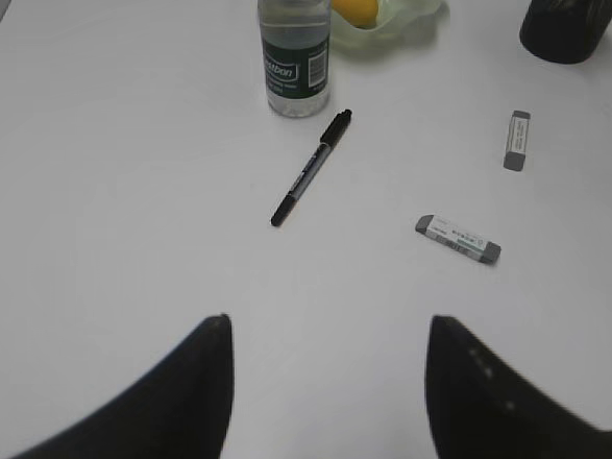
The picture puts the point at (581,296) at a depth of 37.4 centimetres.
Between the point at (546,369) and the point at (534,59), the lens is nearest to the point at (546,369).
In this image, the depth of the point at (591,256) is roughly 39.3 centimetres.
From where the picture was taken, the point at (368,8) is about 51.3 centimetres away.
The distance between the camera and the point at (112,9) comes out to 57.0 centimetres.
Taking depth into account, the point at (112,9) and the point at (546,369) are 55.2 centimetres apart.
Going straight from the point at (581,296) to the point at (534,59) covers 27.0 centimetres.
